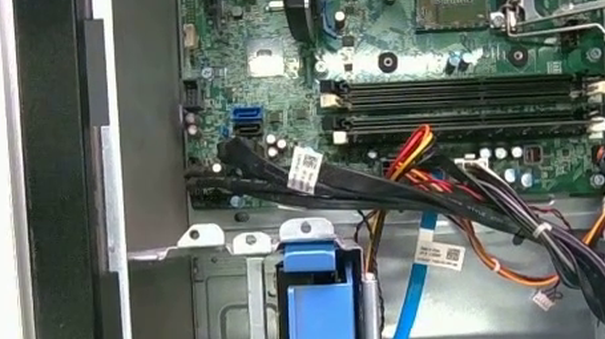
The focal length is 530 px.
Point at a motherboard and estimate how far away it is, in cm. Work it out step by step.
Location: (333, 37)
Edges: (181, 59), (604, 59)
Size in pixels = 604 − 181 = 423 px
Physical size ≈ 24.4 cm
Depth = focal length × physical size ÷ size in pixels = 530 × 24.4 ÷ 423 = 30.6 cm
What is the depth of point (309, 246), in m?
0.17
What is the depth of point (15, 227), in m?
0.33
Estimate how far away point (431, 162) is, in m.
0.27
